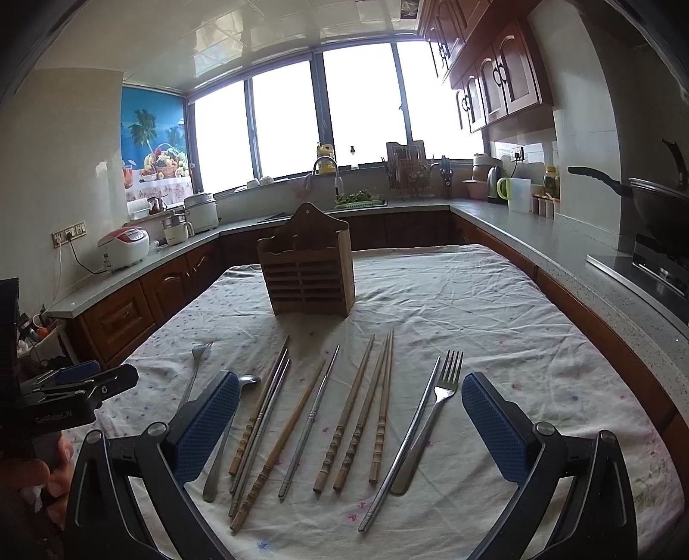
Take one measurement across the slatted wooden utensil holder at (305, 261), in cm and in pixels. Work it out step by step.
Real size ≈ 19.1 cm
Opposite edges: (301, 205), (309, 312)
Size in pixels = sqrt((309 - 301)^2 + (312 - 205)^2) = 107 px
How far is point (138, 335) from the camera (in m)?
0.911
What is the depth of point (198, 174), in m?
2.093
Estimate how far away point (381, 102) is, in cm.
173.4
